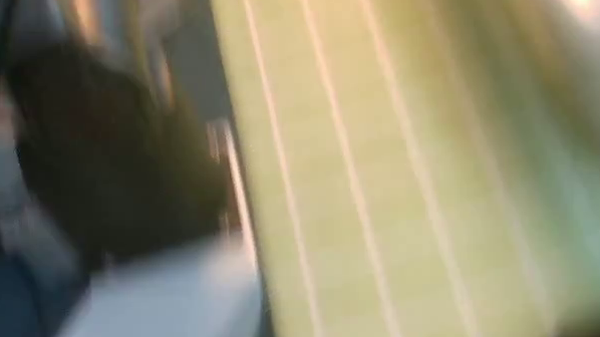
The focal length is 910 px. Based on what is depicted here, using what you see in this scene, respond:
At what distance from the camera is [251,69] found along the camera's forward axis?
641mm

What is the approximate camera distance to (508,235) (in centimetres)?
48.8

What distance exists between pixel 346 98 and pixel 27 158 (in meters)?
0.205

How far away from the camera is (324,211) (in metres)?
0.540

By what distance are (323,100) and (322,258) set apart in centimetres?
12.6

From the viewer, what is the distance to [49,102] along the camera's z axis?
1.567ft

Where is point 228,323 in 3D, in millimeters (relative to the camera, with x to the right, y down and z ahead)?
(-41, 89, 531)

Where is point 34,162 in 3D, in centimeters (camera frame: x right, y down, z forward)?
(-13.0, -0.1, 48.1)

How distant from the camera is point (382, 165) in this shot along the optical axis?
54.9cm

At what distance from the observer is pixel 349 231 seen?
524mm

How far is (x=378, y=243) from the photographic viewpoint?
1.679 feet

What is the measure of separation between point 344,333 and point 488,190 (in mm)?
118

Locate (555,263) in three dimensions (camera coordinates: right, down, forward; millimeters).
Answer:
(134, 49, 467)

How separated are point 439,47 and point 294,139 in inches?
4.48

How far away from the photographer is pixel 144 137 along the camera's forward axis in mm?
510

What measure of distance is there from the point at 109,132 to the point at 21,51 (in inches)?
2.33

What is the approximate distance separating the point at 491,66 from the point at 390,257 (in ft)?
0.502

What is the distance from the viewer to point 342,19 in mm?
648
